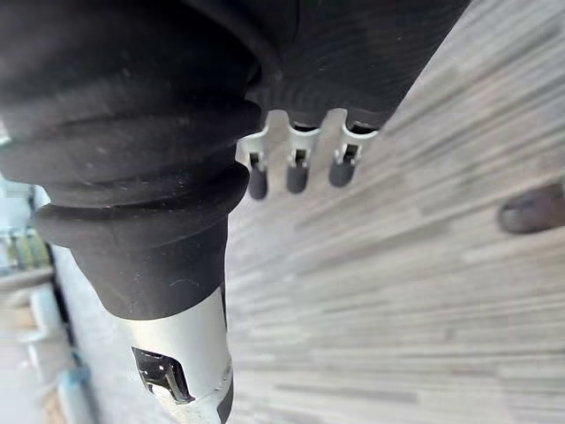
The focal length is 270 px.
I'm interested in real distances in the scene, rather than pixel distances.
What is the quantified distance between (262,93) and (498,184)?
54.2cm

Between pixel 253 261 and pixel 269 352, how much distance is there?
1.100ft

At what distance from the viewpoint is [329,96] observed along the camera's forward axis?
9.2 centimetres

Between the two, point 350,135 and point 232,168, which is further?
point 350,135

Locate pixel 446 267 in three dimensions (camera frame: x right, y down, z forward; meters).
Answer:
(0.340, 0.087, 0.525)

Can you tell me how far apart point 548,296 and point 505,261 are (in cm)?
7.8

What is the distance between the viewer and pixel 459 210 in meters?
0.50

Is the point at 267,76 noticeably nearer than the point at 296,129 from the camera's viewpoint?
Yes

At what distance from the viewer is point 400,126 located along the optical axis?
1.787 feet

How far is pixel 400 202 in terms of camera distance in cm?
56.7

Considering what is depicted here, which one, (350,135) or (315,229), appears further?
(315,229)

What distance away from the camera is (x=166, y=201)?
0.177ft

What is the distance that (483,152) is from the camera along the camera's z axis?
0.46 meters

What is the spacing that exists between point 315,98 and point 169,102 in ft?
0.20

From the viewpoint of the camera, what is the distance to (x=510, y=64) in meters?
0.42

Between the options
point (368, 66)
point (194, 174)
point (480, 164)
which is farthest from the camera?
point (480, 164)

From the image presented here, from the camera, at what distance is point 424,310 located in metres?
0.57

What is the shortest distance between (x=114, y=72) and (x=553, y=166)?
1.923 ft

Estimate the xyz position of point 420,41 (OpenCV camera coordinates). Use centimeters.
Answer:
(4.3, -5.3, 7.7)

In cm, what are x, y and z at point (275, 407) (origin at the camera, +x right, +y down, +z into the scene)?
(0.5, 68.2, 98.3)

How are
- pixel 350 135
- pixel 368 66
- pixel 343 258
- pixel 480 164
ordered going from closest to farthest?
pixel 368 66
pixel 350 135
pixel 480 164
pixel 343 258

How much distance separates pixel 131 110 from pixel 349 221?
64.7 centimetres

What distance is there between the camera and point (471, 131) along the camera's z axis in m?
0.47
